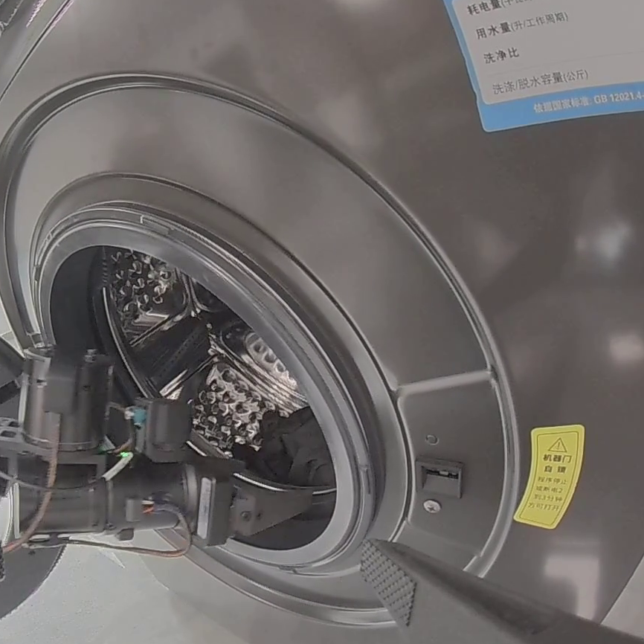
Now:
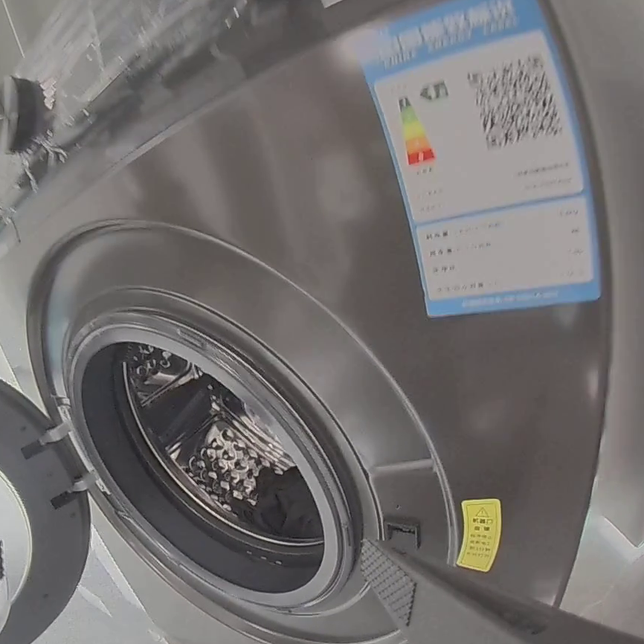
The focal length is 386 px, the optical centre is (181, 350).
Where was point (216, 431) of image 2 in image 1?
[215, 373]
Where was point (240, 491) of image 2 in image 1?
[242, 436]
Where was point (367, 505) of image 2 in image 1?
[393, 439]
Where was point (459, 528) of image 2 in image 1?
[522, 469]
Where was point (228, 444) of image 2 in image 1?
[229, 385]
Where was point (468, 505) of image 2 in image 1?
[539, 435]
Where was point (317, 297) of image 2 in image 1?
[317, 130]
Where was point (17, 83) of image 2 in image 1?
out of view
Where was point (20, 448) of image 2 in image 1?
out of view
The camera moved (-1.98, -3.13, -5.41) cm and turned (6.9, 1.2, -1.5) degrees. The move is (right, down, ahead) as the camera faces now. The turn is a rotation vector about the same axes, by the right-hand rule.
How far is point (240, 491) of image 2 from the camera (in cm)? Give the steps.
Same point in image 1: (242, 436)
Lens distortion: too large to triangulate
Depth ≈ 61.3 cm
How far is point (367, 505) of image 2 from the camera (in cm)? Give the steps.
Same point in image 1: (393, 439)
Lens distortion: too large to triangulate
Depth ≈ 21.1 cm
